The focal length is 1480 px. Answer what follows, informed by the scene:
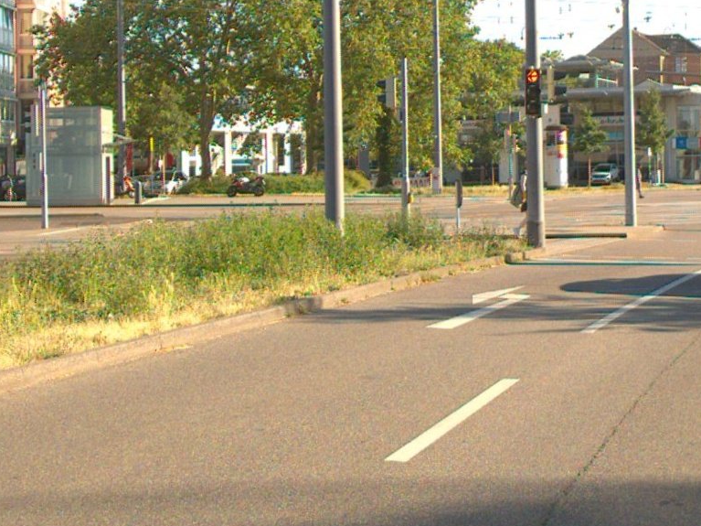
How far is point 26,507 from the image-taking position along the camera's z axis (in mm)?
6672

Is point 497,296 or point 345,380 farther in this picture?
point 497,296

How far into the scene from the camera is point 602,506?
6.65 m

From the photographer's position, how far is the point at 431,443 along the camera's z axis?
811 cm

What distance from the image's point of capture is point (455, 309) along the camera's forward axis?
15.2m

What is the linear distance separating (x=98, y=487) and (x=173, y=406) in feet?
7.17

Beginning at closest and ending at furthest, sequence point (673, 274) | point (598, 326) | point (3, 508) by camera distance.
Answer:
point (3, 508) < point (598, 326) < point (673, 274)

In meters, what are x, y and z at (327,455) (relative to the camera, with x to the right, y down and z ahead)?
(-0.12, 0.95, 7.80)

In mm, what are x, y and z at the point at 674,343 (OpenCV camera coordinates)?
(2710, 646, 12304)

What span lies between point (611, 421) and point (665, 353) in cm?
319

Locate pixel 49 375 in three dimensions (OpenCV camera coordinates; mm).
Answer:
(-2034, 724, 10230)

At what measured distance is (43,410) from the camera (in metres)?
9.20

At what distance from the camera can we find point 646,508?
663 centimetres

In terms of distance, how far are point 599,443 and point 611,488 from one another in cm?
113

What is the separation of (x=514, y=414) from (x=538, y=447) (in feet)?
3.44

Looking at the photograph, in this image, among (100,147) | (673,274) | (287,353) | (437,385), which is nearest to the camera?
(437,385)

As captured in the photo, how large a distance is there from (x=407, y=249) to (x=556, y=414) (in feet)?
40.0

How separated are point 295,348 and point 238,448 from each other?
4.10 meters

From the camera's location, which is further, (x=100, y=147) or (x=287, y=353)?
(x=100, y=147)

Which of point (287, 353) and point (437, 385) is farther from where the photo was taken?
point (287, 353)

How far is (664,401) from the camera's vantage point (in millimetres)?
9584

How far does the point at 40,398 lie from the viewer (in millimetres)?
9631

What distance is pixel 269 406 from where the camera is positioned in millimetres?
9315
